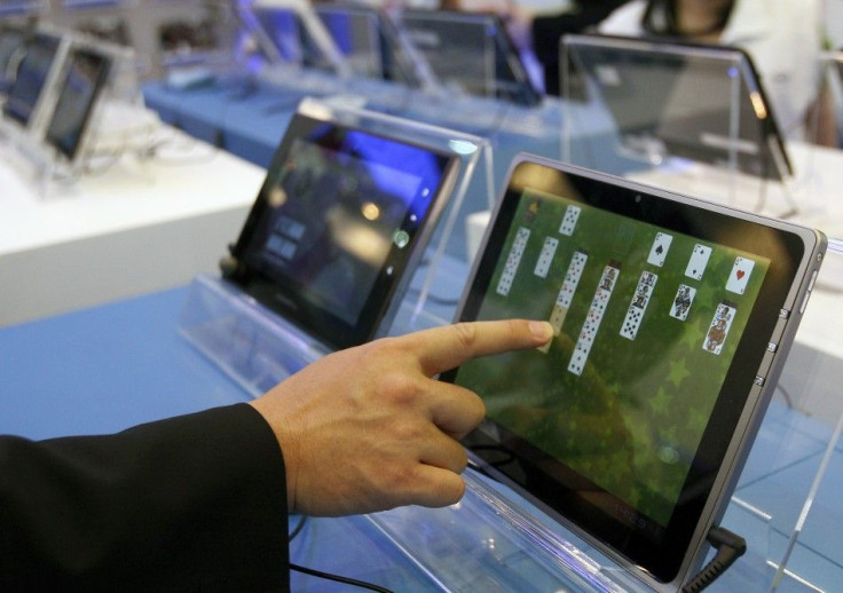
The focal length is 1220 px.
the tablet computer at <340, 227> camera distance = 88 centimetres
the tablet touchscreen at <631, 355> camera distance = 66 centimetres
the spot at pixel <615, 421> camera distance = 66 centimetres
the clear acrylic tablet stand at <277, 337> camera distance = 90 centimetres
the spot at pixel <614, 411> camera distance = 66 centimetres
